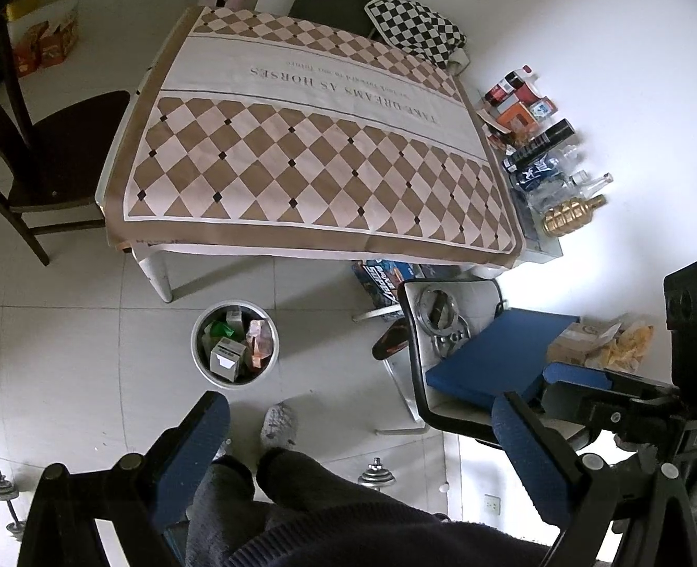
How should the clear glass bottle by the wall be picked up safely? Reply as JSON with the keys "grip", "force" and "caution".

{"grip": "around the body of the bottle", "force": "gentle but firm", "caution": "keep it upright and avoid knocking the items next to it"}

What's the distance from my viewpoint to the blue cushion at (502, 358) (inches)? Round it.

31in

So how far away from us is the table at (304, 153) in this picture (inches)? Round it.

21in

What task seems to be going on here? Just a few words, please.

Possibly tidying up the room

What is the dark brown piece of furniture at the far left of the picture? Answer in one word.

Chair

